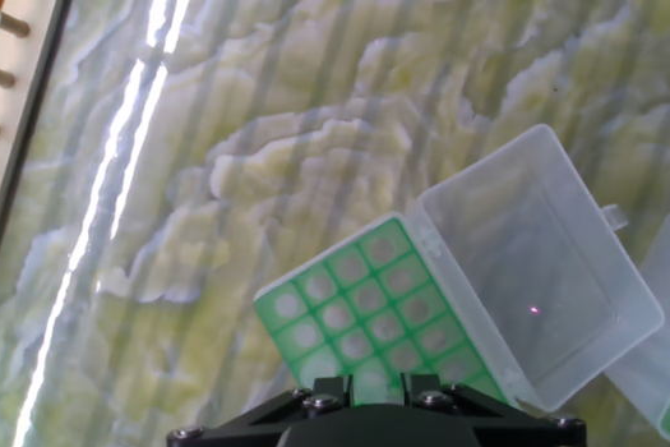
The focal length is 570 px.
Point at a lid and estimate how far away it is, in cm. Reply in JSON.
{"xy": [555, 293], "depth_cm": 40.5}
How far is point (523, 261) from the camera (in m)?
0.408
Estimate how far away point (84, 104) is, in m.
0.424
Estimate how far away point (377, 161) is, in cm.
41.3
